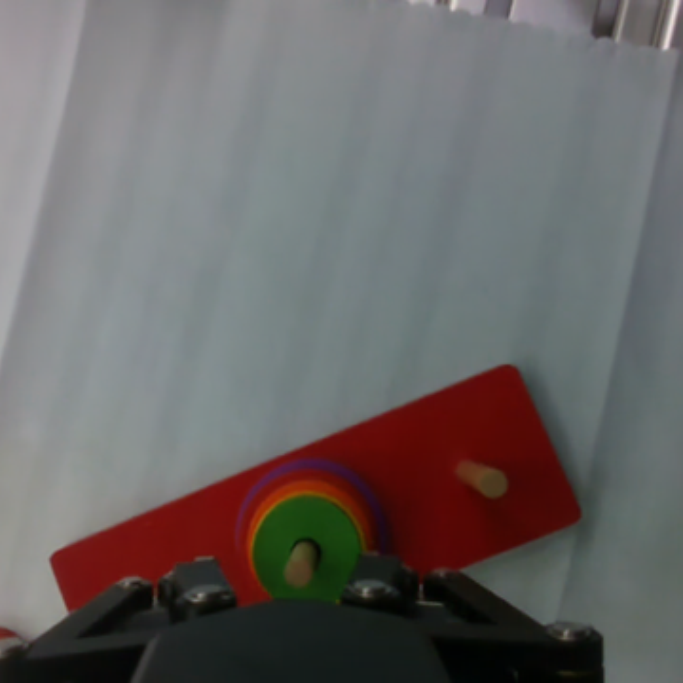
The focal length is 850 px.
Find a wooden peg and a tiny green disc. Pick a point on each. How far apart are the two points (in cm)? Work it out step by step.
Wooden peg: at (480, 477), depth ~ 24.1 cm
Tiny green disc: at (304, 518), depth ~ 26.7 cm
Offset in the image plane ~ 5.3 cm
Depth offset = 26.7 - 24.1 = 2.6 cm
Total distance = sqrt(offset in the image plane**2 + depth offset**2) = sqrt(5.3**2 + 2.6**2) = 5.9 cm
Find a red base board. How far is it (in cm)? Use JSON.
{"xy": [473, 424], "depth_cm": 29.9}
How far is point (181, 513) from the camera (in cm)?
30.2
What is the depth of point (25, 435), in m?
0.32
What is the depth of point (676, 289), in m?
0.31
